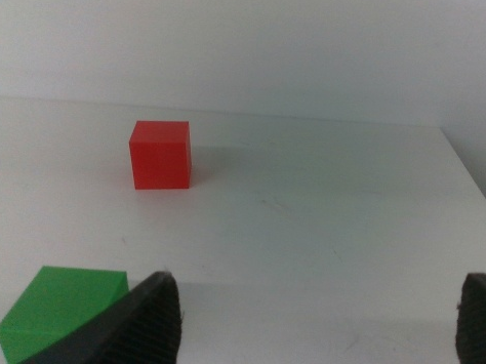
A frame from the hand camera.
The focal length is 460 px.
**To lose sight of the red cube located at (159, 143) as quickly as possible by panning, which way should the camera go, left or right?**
right

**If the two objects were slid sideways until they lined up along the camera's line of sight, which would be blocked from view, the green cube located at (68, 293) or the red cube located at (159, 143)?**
the red cube

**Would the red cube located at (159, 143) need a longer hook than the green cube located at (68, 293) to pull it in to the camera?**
yes

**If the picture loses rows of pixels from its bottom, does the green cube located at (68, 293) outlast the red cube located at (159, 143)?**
no

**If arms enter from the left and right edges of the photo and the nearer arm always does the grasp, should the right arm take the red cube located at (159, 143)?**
no

